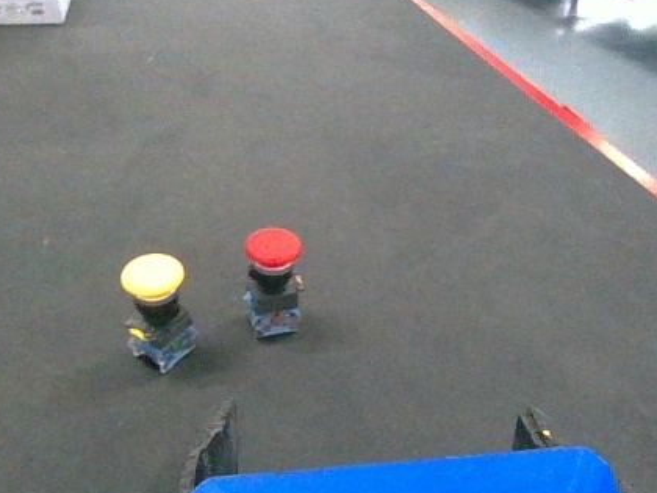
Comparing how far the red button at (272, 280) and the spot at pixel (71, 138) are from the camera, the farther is the spot at pixel (71, 138).
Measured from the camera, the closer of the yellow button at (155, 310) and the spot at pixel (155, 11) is the yellow button at (155, 310).
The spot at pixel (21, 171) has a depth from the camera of sixty-five centimetres.
